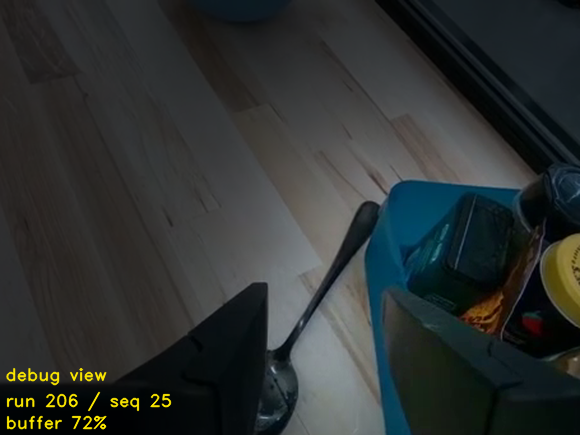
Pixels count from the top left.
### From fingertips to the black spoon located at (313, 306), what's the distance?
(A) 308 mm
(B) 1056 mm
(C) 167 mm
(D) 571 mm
C

